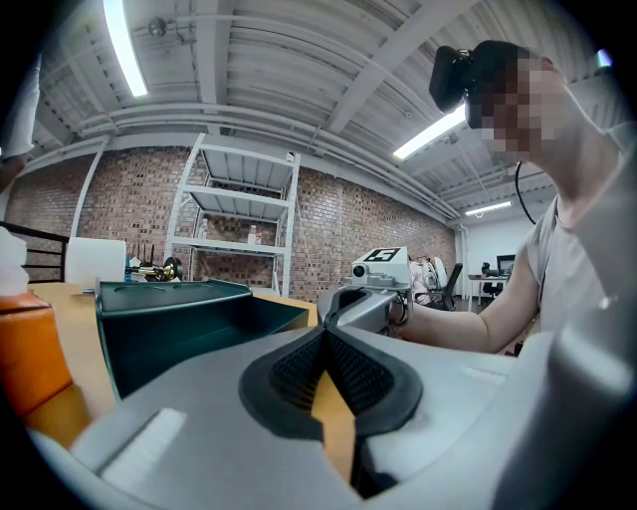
Tell me how far into the scene the point at (395, 218) sits, measured from the camera. Use metres. About 2.36 meters
what is distance of the point at (274, 270) to the camera
Use metres. About 1.61 meters
The point at (269, 207): less than 0.6 meters from camera? Reply YES or NO. NO
Compared with the point at (241, 249), is the point at (201, 209) closer to the camera? Reply YES or NO. NO
Depth to the point at (386, 200), please. Use metres. About 2.29 meters
Is the point at (271, 214) nearer than 3 meters to the camera or not? Reply YES or NO. YES
Estimate how far the point at (271, 214) lies from the point at (274, 270) in the physical scene. Use metres. About 0.60 meters
